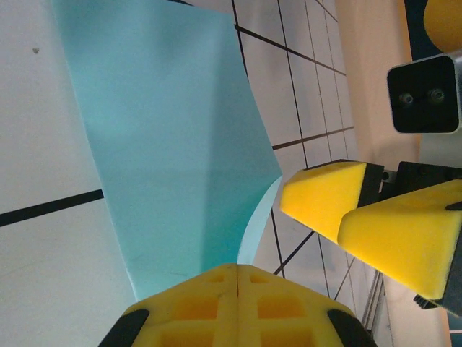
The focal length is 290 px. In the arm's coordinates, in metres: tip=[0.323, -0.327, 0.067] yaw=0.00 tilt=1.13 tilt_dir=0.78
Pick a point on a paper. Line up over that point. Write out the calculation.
Paper: at (188, 168)
Where the gripper would land: (129, 270)
Gap right in the picture ≈ 0.024 m
Gap up in the picture ≈ 0.049 m
Picture right, in the arm's axes = (cos(yaw), sin(yaw)) = (cos(0.00), sin(0.00)) = (1.000, 0.000)
Picture up, in the arm's axes = (-sin(yaw), cos(yaw)) = (0.000, 1.000)
Move = gap right · picture right + gap up · picture up = 0.024 · (1.000, 0.000) + 0.049 · (0.000, 1.000) = (0.024, 0.049) m
New position = tip + move = (0.323, -0.327) + (0.024, 0.049) = (0.347, -0.278) m
Length of the move = √(0.024² + 0.049²) = 0.055 m
Lined up already (within 0.02 m)? 0.055 ≥ 0.02, so no
